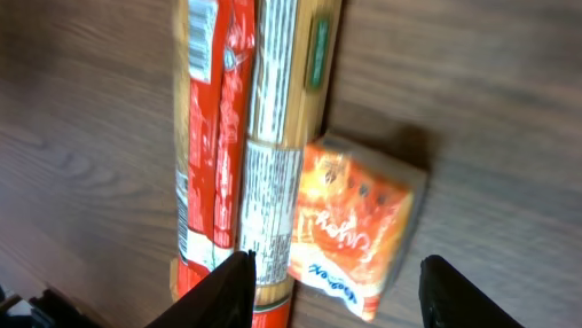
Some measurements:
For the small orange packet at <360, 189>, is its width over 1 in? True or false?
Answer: true
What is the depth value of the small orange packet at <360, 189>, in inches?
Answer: Around 6.1 in.
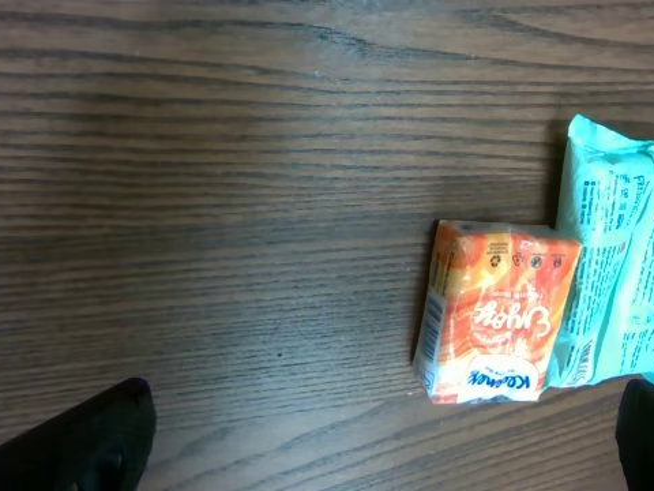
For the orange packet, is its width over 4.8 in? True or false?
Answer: false
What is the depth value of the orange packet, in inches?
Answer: Around 6.6 in.
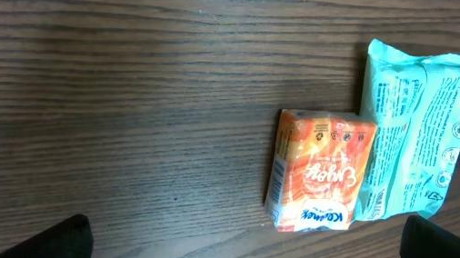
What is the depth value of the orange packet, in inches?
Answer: Around 6.5 in.
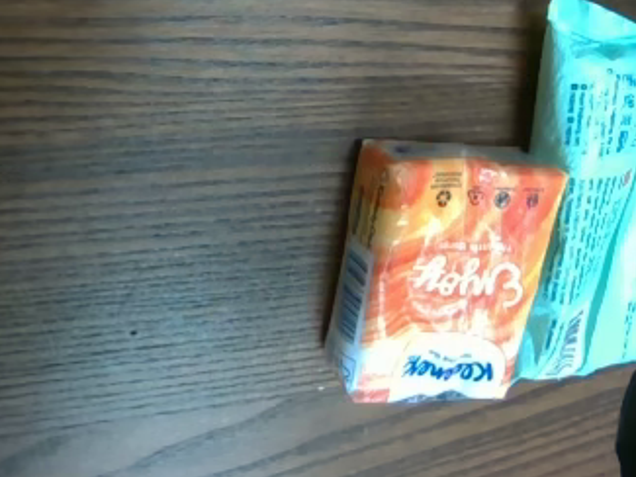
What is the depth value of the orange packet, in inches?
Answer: Around 6.5 in.
